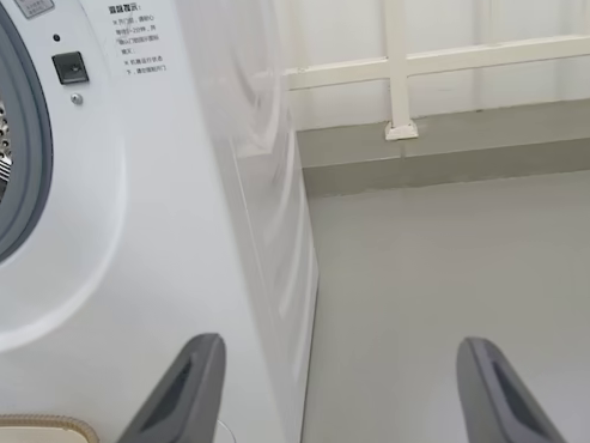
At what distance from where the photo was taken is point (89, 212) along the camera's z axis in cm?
48.6

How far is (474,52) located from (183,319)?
88.5 cm

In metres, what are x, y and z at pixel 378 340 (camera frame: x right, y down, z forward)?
(0.113, 0.162, 0.797)

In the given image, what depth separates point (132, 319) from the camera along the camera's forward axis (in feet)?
1.69

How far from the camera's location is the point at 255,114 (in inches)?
22.89

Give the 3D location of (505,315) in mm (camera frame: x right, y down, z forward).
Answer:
(289, 129, 798)

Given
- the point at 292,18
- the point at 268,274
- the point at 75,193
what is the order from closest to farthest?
the point at 75,193 → the point at 268,274 → the point at 292,18

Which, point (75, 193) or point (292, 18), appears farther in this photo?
point (292, 18)

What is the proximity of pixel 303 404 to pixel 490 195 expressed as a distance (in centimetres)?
63.1

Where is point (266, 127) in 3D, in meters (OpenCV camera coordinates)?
(-0.030, -0.099, 0.637)

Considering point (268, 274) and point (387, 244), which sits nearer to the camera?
point (268, 274)

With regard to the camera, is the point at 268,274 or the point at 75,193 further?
the point at 268,274

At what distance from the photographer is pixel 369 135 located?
1.27 meters

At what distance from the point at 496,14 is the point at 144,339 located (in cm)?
95.7

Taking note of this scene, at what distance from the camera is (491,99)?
1333mm

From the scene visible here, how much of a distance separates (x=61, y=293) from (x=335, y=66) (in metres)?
0.78

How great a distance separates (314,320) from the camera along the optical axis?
860 millimetres

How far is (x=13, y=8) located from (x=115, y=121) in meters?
0.10

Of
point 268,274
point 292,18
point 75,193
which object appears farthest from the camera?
point 292,18

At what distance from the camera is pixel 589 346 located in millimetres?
712

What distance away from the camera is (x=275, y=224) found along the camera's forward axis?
2.049ft

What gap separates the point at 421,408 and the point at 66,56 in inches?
20.25

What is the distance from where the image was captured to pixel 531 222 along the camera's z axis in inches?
40.00
